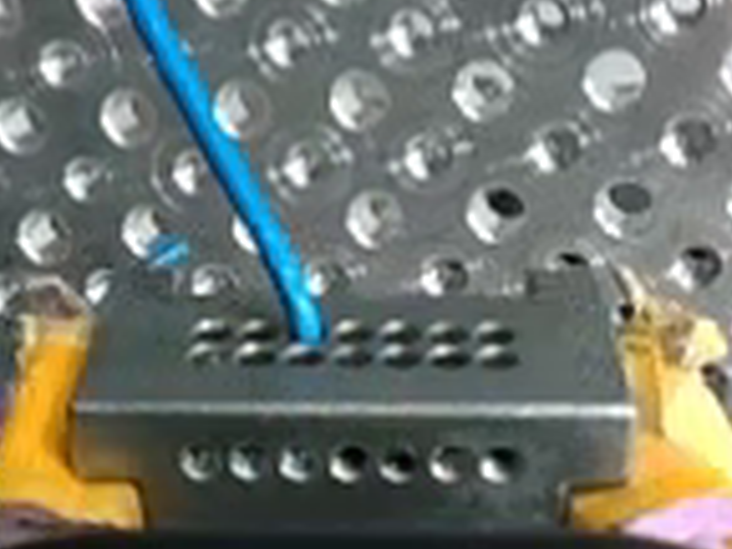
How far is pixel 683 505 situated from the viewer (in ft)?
0.391

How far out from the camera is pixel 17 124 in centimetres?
25.9

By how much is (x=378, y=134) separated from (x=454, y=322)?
118mm

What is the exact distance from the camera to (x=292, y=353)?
0.405 feet

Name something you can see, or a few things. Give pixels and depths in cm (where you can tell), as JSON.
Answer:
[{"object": "grey connector", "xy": [353, 414], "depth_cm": 11.7}, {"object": "blue cable", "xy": [149, 12]}]

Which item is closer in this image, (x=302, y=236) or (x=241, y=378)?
(x=241, y=378)

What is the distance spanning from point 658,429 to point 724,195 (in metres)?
0.114

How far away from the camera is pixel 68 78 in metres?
0.252

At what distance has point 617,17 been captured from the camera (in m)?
0.225

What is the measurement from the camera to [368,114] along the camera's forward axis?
24.1cm

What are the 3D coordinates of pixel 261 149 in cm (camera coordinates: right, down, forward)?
(-1.7, -2.0, 24.7)

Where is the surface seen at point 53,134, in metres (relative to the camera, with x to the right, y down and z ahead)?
(-0.053, -0.024, 0.255)

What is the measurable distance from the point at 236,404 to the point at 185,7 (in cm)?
13.5

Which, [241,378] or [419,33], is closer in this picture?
[241,378]

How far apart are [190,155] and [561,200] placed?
6.1 centimetres

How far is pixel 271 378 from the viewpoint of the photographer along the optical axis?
12.1 centimetres

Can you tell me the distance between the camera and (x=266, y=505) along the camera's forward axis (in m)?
0.122
